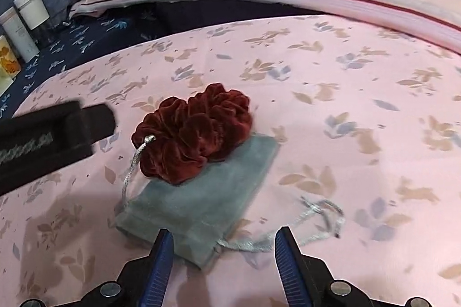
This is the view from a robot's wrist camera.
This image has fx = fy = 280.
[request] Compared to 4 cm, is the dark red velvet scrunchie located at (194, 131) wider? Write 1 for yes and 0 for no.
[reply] 1
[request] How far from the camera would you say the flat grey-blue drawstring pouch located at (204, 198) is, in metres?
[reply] 0.164 m
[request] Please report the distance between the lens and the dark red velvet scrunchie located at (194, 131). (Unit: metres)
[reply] 0.170 m
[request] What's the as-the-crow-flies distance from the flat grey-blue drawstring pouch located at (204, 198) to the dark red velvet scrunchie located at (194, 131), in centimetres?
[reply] 4.1 cm
